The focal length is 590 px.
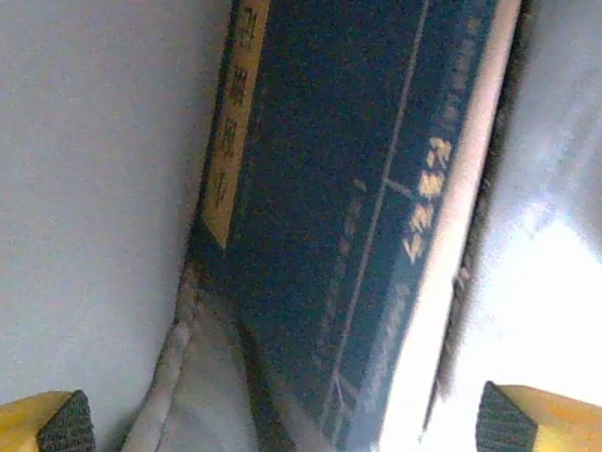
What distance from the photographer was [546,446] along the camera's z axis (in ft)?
0.241

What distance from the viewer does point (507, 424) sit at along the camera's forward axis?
84 millimetres

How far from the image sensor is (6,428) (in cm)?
7.6

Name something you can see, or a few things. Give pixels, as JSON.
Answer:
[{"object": "navy book", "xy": [367, 137]}]

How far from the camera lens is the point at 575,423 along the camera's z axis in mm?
78
